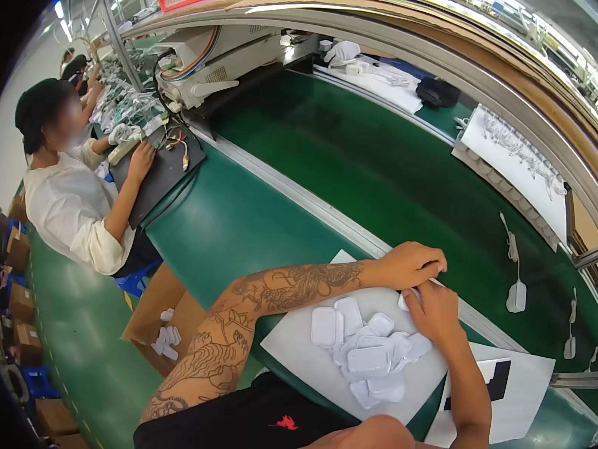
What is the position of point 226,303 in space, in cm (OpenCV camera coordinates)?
(-11.2, 11.8, 32.2)

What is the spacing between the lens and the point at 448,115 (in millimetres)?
638

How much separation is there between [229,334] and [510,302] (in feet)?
1.98

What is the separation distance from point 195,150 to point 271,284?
466 mm

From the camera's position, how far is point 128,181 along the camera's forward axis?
52.3cm

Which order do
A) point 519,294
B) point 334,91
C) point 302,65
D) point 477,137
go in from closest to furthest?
point 519,294, point 477,137, point 302,65, point 334,91

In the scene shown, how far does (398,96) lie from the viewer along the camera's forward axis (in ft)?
2.11

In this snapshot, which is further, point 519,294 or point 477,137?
point 477,137

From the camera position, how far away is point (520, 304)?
1.065ft

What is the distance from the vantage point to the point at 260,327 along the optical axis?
0.40 metres

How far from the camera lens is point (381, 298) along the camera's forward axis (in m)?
0.39

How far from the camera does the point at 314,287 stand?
36.7 centimetres

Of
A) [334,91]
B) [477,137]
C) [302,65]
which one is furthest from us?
[334,91]

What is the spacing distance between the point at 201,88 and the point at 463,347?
83.4 centimetres

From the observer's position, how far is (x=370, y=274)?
363 millimetres

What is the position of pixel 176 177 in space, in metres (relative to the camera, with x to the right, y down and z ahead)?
(-0.342, -0.131, 0.561)

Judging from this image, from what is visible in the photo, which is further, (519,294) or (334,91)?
(334,91)

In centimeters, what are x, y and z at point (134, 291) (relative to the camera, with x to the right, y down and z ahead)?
(-81.7, 30.7, 87.5)

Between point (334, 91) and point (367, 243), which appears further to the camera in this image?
point (334, 91)

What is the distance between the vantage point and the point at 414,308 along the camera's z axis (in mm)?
353

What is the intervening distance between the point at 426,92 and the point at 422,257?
62.6 centimetres

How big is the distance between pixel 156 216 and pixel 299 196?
1.247ft

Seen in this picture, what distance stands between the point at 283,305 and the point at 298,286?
41 mm
